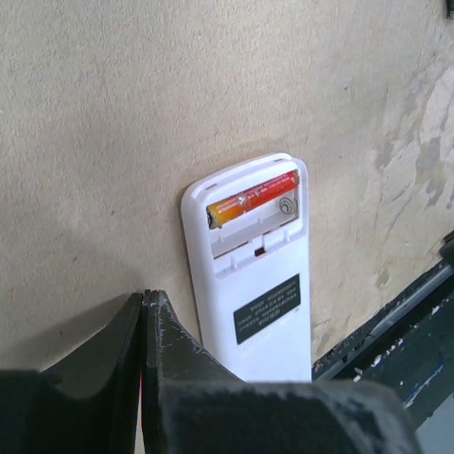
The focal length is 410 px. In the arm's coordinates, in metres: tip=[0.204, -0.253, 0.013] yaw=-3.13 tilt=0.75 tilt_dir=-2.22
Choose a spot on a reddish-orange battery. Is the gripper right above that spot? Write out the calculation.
Reddish-orange battery: pixel (235, 205)
Spot straight below the gripper: (141, 291)
Error right in the picture ≈ 0.031 m
Error up in the picture ≈ 0.033 m
Picture right, in the arm's axes = (cos(yaw), sin(yaw)) = (cos(-3.13), sin(-3.13)) = (-1.000, -0.012)
Picture up, in the arm's axes = (-sin(yaw), cos(yaw)) = (0.012, -1.000)
Move = error right × picture right + error up × picture up = 0.031 × (-1.000, -0.012) + 0.033 × (0.012, -1.000) = (-0.031, -0.033) m
Target = tip + move = (0.204, -0.253) + (-0.031, -0.033) = (0.173, -0.286) m
Distance to move = √((-0.031)² + (-0.033)²) = 0.045 m
Lined up (within 0.02 m)? 0.045 ≥ 0.02, so no
